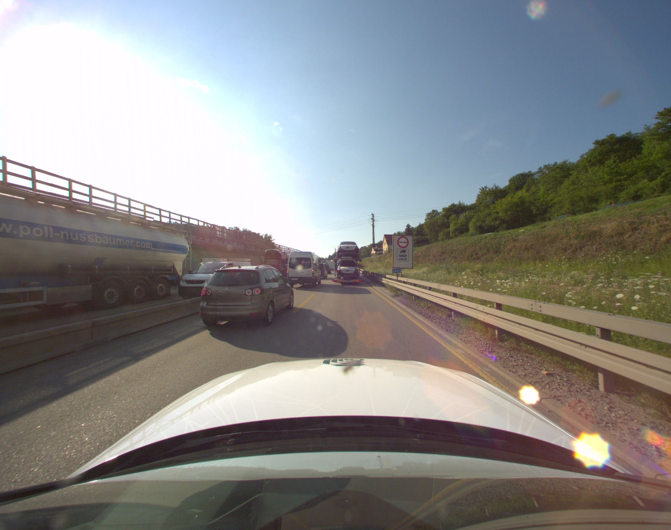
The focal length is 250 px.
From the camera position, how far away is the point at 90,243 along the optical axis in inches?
344

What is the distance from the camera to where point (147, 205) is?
19.8 m

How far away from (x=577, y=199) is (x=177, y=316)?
61634mm

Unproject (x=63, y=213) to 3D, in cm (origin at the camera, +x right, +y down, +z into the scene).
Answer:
(-905, -161, 819)

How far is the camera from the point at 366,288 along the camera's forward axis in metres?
18.0

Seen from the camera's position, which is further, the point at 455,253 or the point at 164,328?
the point at 455,253

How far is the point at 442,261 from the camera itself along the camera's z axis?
3758 centimetres

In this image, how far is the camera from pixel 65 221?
8095 millimetres

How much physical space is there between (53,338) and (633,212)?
33415 millimetres

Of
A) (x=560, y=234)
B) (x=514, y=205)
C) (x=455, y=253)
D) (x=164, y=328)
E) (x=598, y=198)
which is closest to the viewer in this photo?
(x=164, y=328)

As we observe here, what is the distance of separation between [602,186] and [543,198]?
378 inches

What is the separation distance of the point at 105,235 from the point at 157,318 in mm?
5230

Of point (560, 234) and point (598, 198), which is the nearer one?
point (560, 234)

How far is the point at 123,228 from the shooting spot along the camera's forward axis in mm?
10350

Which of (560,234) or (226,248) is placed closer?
(560,234)

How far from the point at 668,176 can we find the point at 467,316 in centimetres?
5776

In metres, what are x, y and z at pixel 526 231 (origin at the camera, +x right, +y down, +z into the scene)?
(22.31, -3.74, 30.01)

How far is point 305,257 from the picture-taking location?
1740 centimetres

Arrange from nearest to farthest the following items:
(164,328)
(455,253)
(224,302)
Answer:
(224,302) < (164,328) < (455,253)

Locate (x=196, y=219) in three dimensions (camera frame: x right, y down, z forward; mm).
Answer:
(-15088, -4555, 26378)

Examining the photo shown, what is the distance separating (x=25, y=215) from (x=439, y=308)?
12.4 metres

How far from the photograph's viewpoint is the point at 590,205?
4196cm

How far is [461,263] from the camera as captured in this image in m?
30.3
